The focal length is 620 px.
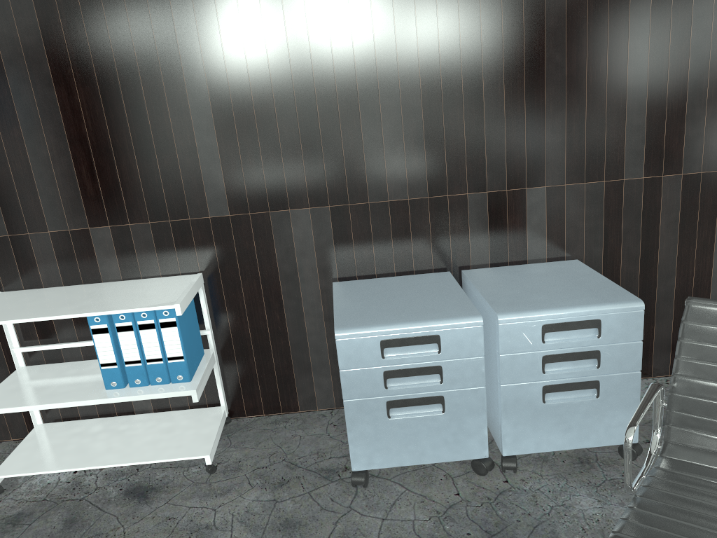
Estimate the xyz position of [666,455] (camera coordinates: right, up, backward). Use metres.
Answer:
(0.77, -0.46, -1.55)

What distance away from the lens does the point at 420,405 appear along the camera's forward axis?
2040 millimetres

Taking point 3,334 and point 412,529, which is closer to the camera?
point 412,529

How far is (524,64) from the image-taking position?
228cm

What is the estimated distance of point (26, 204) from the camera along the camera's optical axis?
7.66ft

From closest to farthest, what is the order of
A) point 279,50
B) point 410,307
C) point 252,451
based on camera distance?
point 410,307, point 279,50, point 252,451

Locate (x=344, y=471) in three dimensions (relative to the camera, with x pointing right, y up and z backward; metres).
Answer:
(-0.05, -0.73, -2.24)

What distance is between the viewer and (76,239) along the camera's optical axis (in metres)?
2.38

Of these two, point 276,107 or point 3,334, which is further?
point 3,334

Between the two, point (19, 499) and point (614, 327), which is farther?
point (19, 499)

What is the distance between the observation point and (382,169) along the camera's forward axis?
7.76 ft

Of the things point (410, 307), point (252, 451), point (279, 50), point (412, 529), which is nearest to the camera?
point (412, 529)

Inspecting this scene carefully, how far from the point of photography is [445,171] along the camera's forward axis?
7.80 feet

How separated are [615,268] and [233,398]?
1677 mm

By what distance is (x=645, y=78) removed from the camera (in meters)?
2.32

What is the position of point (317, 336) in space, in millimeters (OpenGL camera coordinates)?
(-169, -279, -2563)

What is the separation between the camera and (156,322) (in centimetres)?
216

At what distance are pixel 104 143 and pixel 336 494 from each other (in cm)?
151

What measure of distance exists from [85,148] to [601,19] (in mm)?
1943

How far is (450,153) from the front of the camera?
2.36m

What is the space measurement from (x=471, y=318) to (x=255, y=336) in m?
0.99

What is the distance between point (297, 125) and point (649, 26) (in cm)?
134

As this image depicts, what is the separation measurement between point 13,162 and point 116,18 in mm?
652
